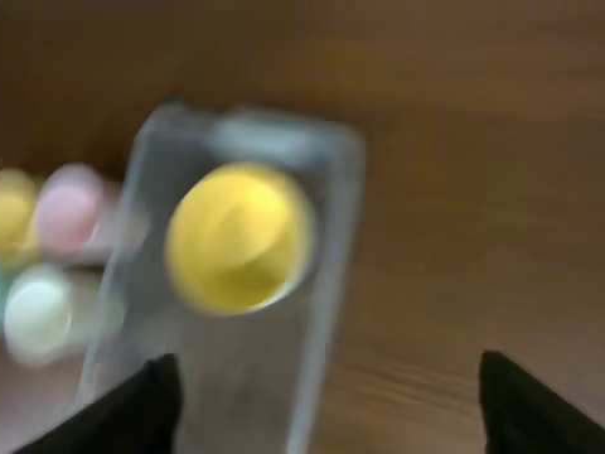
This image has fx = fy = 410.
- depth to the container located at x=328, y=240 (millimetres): 393
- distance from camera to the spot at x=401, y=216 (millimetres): 375
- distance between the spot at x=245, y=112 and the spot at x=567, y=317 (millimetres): 361
